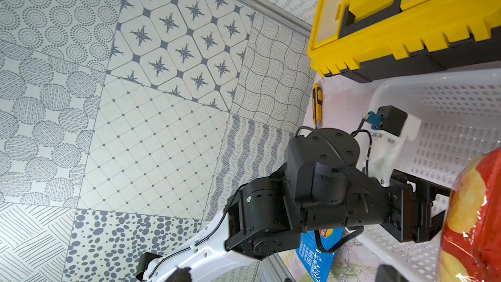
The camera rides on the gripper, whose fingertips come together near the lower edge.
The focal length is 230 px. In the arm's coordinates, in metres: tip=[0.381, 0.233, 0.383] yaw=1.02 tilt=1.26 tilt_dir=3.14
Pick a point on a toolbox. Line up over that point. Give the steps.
Toolbox: pixel (417, 13)
Where the gripper would land: (473, 280)
Error right in the image ≈ 0.029 m, after correcting for the viewing angle (in raw pixels, the point is left of the landing spot)
Error up in the image ≈ 0.277 m
Image right, in the arm's axes = (cos(yaw), sin(yaw)) = (cos(1.02), sin(1.02)) = (0.523, 0.852)
Image up, in the arm's axes = (-sin(yaw), cos(yaw)) = (-0.852, 0.523)
Move = error right · image right + error up · image up = 0.029 · (0.523, 0.852) + 0.277 · (-0.852, 0.523) = (-0.221, 0.170) m
New position = tip + move = (0.381, 0.233) + (-0.221, 0.170) = (0.160, 0.403) m
Distance to move = √((-0.221)² + 0.170²) = 0.279 m
Lined up before moving (within 0.02 m)? 0.279 ≥ 0.02, so no
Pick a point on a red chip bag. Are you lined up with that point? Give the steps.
Red chip bag: pixel (497, 225)
Where the gripper would land: (473, 280)
Error right in the image ≈ 0.028 m
Error up in the image ≈ 0.035 m
Image right, in the arm's axes = (cos(yaw), sin(yaw)) = (cos(1.02), sin(1.02)) = (0.523, 0.852)
Image up, in the arm's axes = (-sin(yaw), cos(yaw)) = (-0.852, 0.523)
Move = error right · image right + error up · image up = 0.028 · (0.523, 0.852) + 0.035 · (-0.852, 0.523) = (-0.015, 0.042) m
New position = tip + move = (0.381, 0.233) + (-0.015, 0.042) = (0.366, 0.275) m
Distance to move = √((-0.015)² + 0.042²) = 0.045 m
Lined up (within 0.02 m)? 0.045 ≥ 0.02, so no
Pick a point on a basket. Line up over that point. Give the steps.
Basket: pixel (469, 104)
Where the gripper would land: (473, 280)
Error right in the image ≈ 0.010 m
Error up in the image ≈ 0.214 m
Image right, in the arm's axes = (cos(yaw), sin(yaw)) = (cos(1.02), sin(1.02)) = (0.523, 0.852)
Image up, in the arm's axes = (-sin(yaw), cos(yaw)) = (-0.852, 0.523)
Move = error right · image right + error up · image up = 0.010 · (0.523, 0.852) + 0.214 · (-0.852, 0.523) = (-0.177, 0.120) m
New position = tip + move = (0.381, 0.233) + (-0.177, 0.120) = (0.204, 0.353) m
Distance to move = √((-0.177)² + 0.120²) = 0.214 m
Lined up before moving (within 0.02 m)? 0.214 ≥ 0.02, so no
